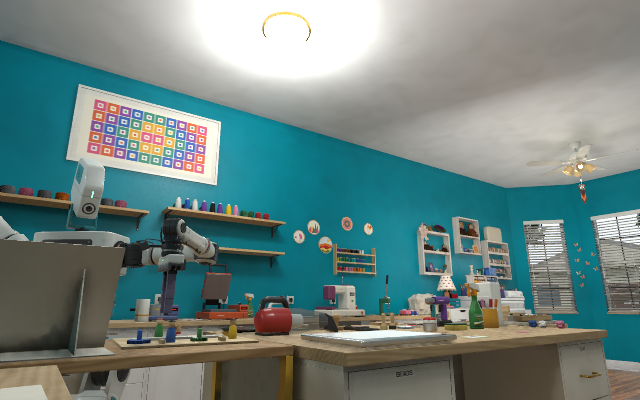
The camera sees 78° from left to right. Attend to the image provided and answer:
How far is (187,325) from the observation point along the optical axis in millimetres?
2998

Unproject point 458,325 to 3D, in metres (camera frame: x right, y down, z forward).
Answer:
(0.647, 0.587, 1.862)

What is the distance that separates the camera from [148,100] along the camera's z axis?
150.97 inches

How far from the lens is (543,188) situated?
23.647 feet

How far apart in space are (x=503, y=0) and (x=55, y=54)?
3.62 m

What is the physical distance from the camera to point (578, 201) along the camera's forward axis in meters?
6.99

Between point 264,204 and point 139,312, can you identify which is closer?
point 139,312

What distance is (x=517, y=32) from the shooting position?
3153mm

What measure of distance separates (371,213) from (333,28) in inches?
105.32

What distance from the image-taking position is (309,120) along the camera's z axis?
4651mm

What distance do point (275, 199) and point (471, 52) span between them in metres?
2.41

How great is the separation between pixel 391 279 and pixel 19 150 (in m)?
4.14

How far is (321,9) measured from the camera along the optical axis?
2904 mm

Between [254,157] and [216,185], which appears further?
[254,157]

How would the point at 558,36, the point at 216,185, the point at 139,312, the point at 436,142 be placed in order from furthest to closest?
1. the point at 436,142
2. the point at 216,185
3. the point at 558,36
4. the point at 139,312

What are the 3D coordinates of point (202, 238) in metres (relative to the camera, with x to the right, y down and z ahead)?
(-0.431, 0.141, 1.463)

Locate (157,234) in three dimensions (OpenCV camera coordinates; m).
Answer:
(-1.478, 0.314, 3.624)

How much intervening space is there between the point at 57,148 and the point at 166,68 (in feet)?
3.75

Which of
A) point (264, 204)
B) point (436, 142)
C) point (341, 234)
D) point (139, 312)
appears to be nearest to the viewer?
point (139, 312)

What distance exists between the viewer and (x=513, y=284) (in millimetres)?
6826

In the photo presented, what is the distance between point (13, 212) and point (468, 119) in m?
4.49

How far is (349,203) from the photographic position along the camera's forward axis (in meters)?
5.05

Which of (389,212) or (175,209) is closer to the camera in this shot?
(175,209)
